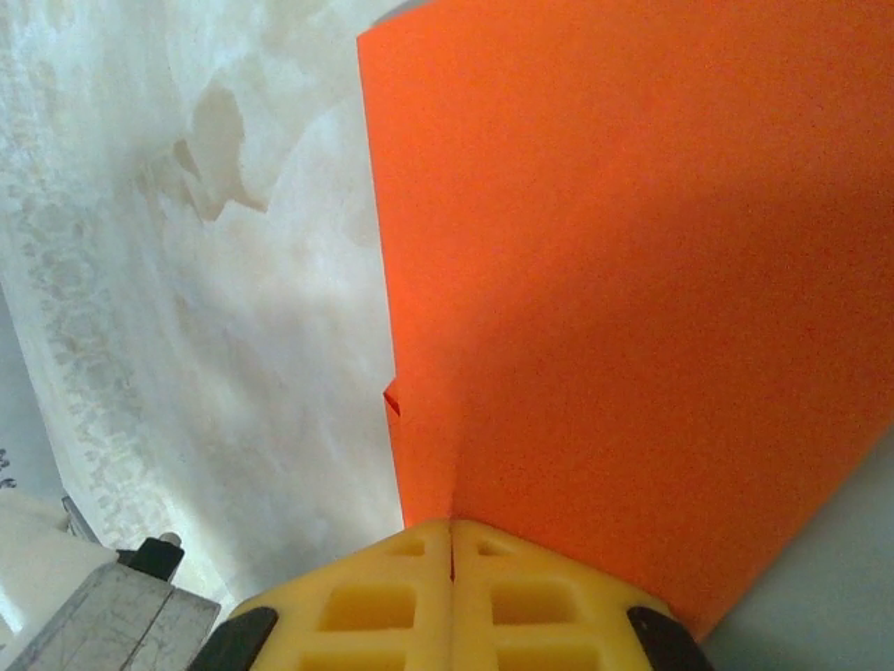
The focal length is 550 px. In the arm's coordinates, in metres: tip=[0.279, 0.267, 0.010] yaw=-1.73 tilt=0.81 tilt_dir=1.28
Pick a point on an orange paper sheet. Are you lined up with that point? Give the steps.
Orange paper sheet: pixel (634, 196)
Where the gripper would land, going straight down: (459, 543)
Error right in the image: about 0.025 m
Error up in the image: about 0.060 m
Image right, in the arm's axes = (cos(yaw), sin(yaw)) = (cos(-1.73), sin(-1.73)) = (-0.159, -0.987)
Image up, in the arm's axes = (-sin(yaw), cos(yaw)) = (0.987, -0.159)
Move = error right * image right + error up * image up = 0.025 * (-0.159, -0.987) + 0.060 * (0.987, -0.159) = (0.055, -0.034) m
New position = tip + move = (0.279, 0.267) + (0.055, -0.034) = (0.334, 0.233) m
Length of the move = sqrt(0.055^2 + (-0.034)^2) = 0.065 m
Lined up (within 0.02 m)? 0.065 >= 0.02, so no
